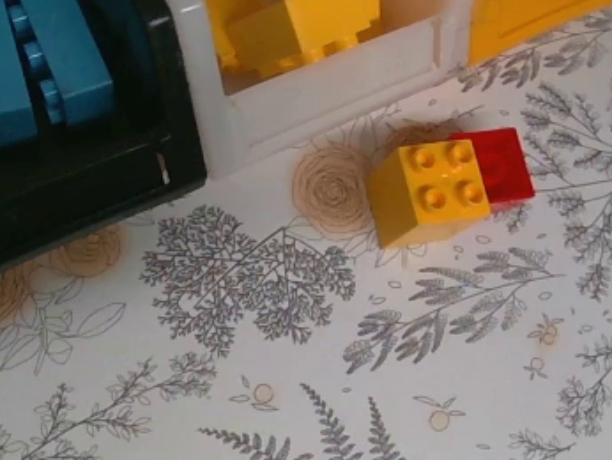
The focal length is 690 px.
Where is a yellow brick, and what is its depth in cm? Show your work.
Position in the image: (427, 190)
Edge pixels: (372, 204), (481, 180)
Span in the image = sqrt((481 - 372)^2 + (204 - 180)^2) = 112 px
Actual span ≈ 4.5 cm
Depth = focal length * actual span / span in the image = 690 * 4.5 / 112 = 27.7 cm
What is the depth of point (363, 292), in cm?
28.6
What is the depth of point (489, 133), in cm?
29.0
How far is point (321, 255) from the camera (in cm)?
28.7
